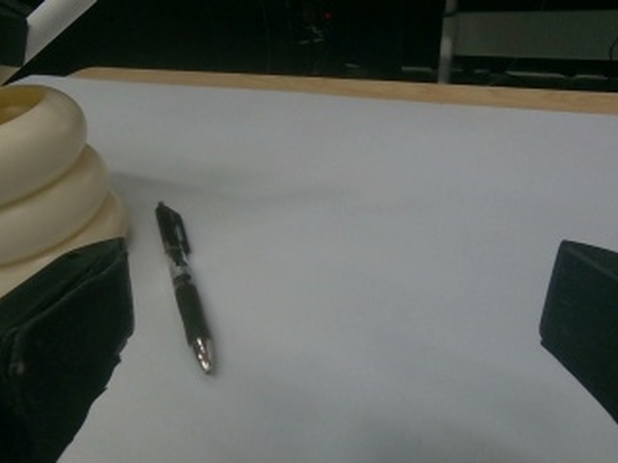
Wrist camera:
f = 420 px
(1) Which sits in front relative to the camera, the cup at pixel (0, 182) or the spot at (365, 27)? Use a full sentence.
Solution: Depth-wise, of the cup at pixel (0, 182) and the spot at (365, 27), the nearer is the cup at pixel (0, 182).
(2) Which sits in front relative to the camera, the spot at (437, 24) or the spot at (321, 272)? Use a full sentence.
Solution: Depth-wise, of the spot at (437, 24) and the spot at (321, 272), the nearer is the spot at (321, 272).
(3) Which sits in front relative to the camera, the spot at (288, 415) or the black pen at pixel (184, 290)? Use a full sentence.
Solution: Depth-wise, of the spot at (288, 415) and the black pen at pixel (184, 290), the nearer is the spot at (288, 415).
(4) Which sits in front relative to the camera, the spot at (362, 230) or the spot at (114, 286)? Use a full sentence.
Solution: Depth-wise, of the spot at (362, 230) and the spot at (114, 286), the nearer is the spot at (114, 286).
